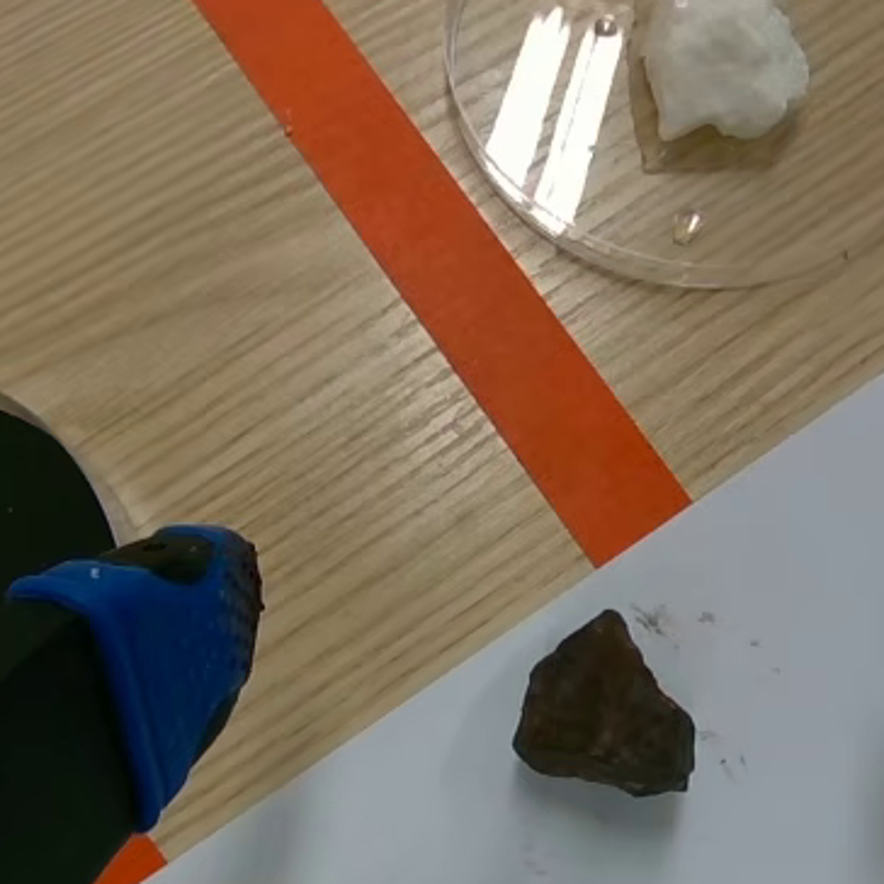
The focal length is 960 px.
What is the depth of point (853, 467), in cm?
16.0
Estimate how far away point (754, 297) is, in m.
0.17
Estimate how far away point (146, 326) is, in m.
0.16
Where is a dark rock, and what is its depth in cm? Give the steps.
Location: (605, 710)
Opposite edges: (531, 681), (690, 718)
Span in pixels = sqrt((690 - 531)**2 + (718 - 681)**2) = 163 px
Real span ~ 2.4 cm
Depth = focal length * real span / span in pixels = 960 * 2.4 / 163 = 14.1 cm
